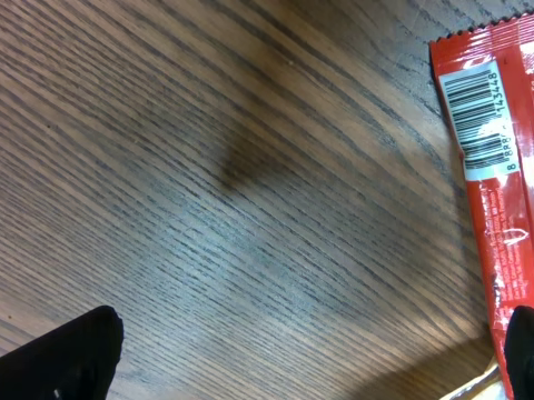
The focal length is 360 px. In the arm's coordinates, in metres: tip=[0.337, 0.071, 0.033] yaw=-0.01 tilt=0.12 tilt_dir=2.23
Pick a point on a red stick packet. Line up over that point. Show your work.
Red stick packet: pixel (498, 62)
Where the gripper would land: (314, 252)
Offset right in the picture ≈ 0.051 m
Offset up in the picture ≈ 0.068 m
Picture right, in the arm's axes = (cos(yaw), sin(yaw)) = (cos(-0.01), sin(-0.01)) = (1.000, -0.010)
Picture up, in the arm's axes = (-sin(yaw), cos(yaw)) = (0.010, 1.000)
Move = offset right × picture right + offset up × picture up = 0.051 × (1.000, -0.010) + 0.068 × (0.010, 1.000) = (0.052, 0.067) m
Goal = tip + move = (0.337, 0.071) + (0.052, 0.067) = (0.389, 0.138) m
Length of the move = √(0.052² + 0.067²) = 0.085 m
Lined up already (within 0.02 m)? 0.085 ≥ 0.02, so no
